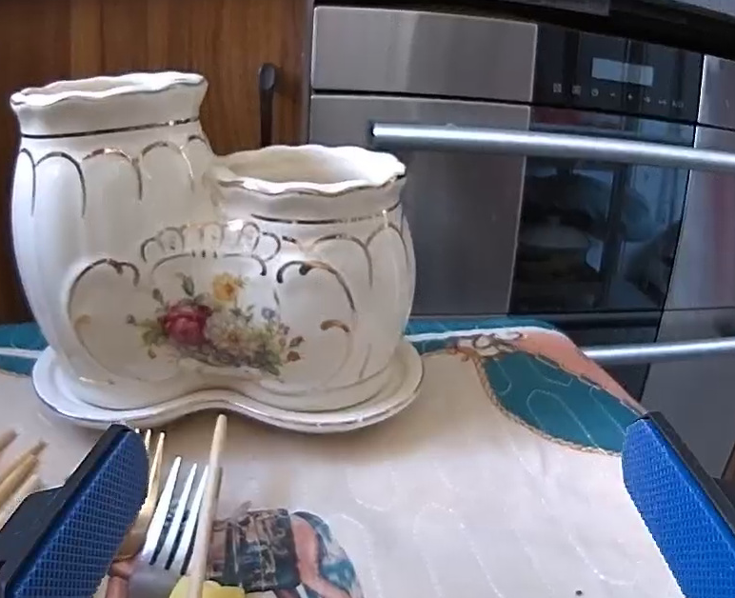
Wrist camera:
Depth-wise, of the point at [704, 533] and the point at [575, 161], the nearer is the point at [704, 533].
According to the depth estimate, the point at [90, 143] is 18.9 cm from the camera.
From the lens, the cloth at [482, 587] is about 18.0 cm away.
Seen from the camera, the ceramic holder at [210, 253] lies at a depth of 21.5 cm.
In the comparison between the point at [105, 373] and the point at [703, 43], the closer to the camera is the point at [105, 373].
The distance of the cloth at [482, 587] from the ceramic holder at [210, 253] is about 15.4 cm.
